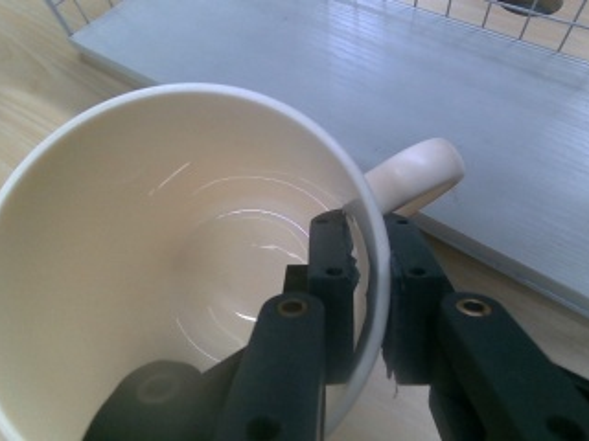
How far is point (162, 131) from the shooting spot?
0.436 feet

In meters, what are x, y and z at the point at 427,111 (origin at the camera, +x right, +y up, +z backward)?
(0.078, 0.064, -0.228)

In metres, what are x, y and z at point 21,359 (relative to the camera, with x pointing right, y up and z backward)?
(-0.065, -0.033, -0.101)

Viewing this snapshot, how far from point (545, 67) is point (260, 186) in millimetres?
200

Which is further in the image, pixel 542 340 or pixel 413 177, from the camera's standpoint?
pixel 542 340

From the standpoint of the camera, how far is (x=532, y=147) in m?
0.206

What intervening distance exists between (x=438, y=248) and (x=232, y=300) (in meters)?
0.105

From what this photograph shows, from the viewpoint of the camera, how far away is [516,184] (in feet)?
0.642

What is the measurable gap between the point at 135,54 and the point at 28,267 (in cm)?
22.3

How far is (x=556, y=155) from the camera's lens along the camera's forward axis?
7.96 inches

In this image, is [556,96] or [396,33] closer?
[556,96]

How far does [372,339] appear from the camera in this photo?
0.081 m

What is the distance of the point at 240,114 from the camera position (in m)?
0.122

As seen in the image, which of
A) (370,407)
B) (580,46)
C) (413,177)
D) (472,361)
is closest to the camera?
(472,361)

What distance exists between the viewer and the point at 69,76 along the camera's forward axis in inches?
12.22

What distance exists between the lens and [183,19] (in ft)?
1.001

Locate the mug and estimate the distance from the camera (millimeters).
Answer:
(173, 248), 178 millimeters

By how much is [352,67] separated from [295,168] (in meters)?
0.142

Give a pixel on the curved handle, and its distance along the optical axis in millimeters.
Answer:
(416, 169), 124 millimeters
